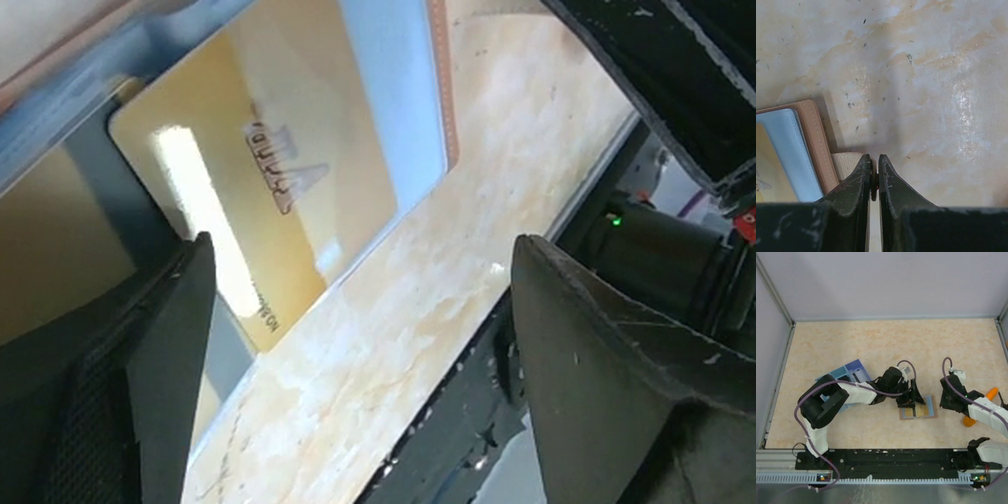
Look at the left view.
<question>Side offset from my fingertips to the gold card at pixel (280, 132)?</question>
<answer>Approximately 0.017 metres to the left.</answer>
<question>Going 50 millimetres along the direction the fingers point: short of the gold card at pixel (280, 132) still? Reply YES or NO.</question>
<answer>NO.</answer>
